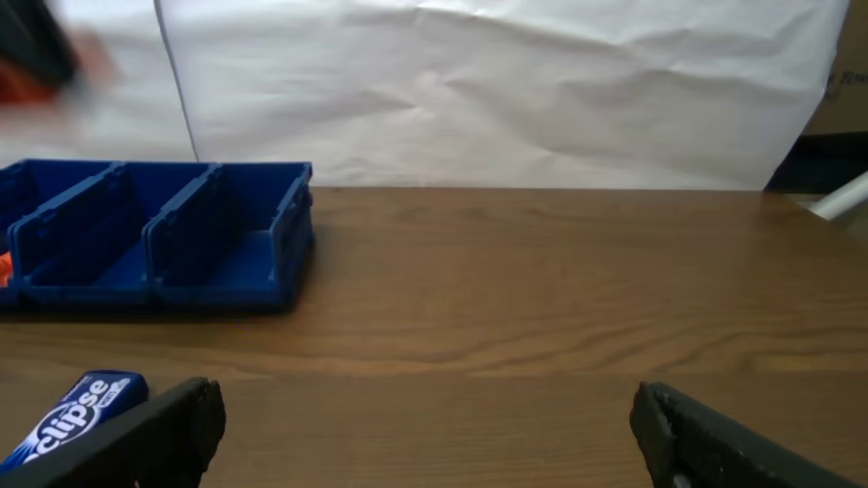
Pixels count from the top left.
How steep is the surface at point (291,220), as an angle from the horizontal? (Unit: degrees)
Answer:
88
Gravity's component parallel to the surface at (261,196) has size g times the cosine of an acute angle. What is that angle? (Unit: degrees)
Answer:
7
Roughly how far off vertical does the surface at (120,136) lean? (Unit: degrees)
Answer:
0
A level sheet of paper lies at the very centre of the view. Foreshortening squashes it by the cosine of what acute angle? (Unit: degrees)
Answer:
60
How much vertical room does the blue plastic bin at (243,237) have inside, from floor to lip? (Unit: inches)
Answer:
3.1
